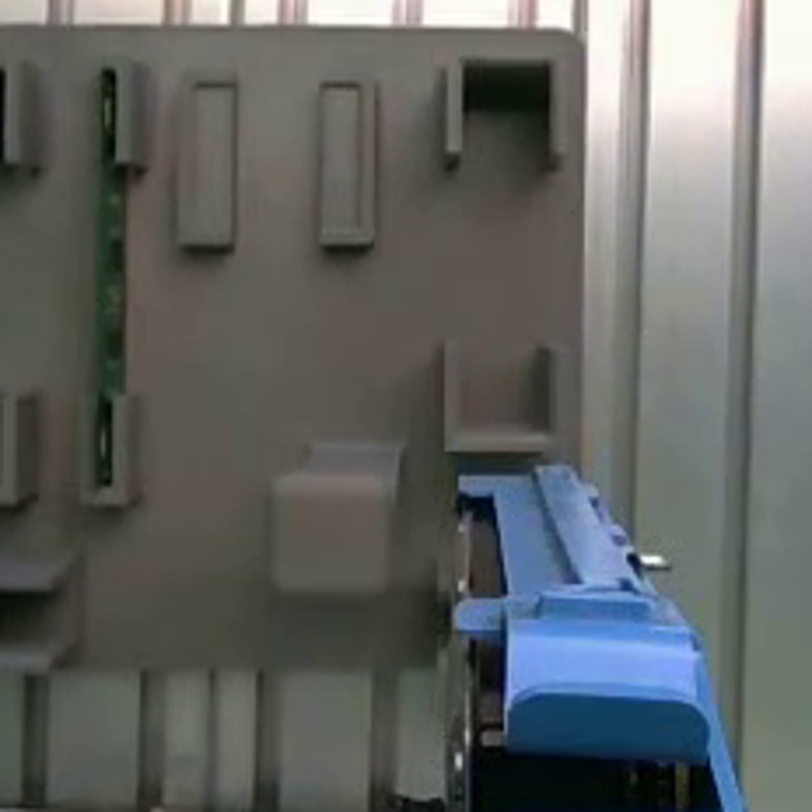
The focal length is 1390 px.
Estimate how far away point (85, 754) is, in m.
0.471
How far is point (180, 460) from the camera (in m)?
0.464
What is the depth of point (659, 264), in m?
0.481
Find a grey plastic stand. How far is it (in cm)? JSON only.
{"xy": [281, 253], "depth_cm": 46.5}
